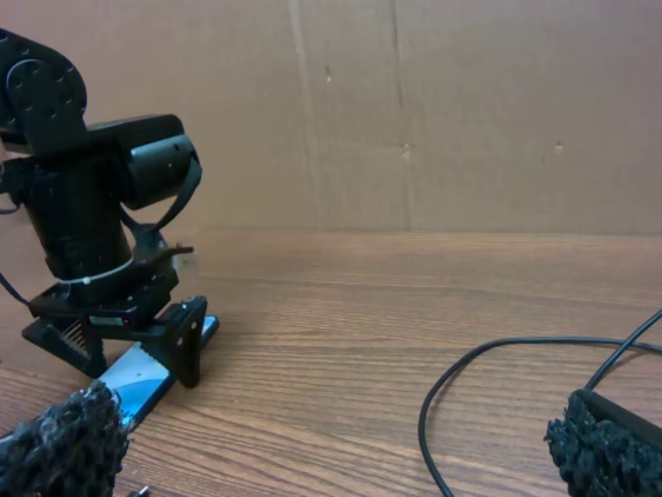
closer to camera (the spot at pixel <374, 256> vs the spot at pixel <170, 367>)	the spot at pixel <170, 367>
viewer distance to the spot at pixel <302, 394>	14.9 inches
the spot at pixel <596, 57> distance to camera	18.7 inches
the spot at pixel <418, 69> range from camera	21.8 inches
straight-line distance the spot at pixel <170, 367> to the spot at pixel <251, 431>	3.3 inches
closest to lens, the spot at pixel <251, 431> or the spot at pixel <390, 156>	the spot at pixel <251, 431>
